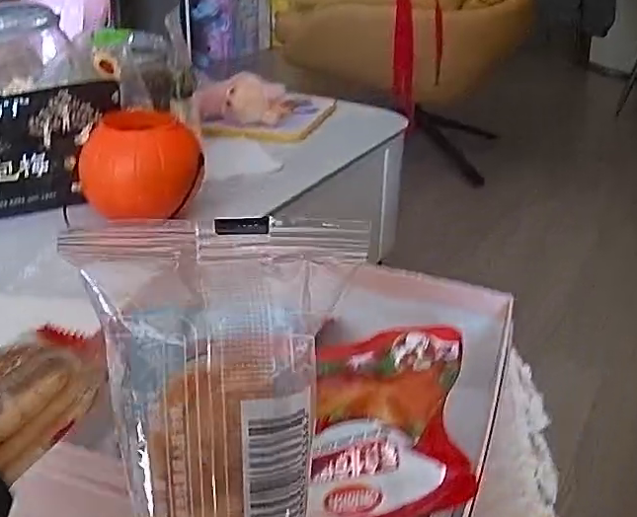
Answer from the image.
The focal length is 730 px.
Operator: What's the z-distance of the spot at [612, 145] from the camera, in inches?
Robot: 105.2 inches.
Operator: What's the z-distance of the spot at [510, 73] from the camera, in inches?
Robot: 137.7 inches.
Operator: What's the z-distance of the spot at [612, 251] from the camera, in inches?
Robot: 72.3 inches.
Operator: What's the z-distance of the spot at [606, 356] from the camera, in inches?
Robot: 55.5 inches.
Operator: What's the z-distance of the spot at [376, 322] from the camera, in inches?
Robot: 16.6 inches.
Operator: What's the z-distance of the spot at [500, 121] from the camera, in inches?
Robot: 107.8 inches.
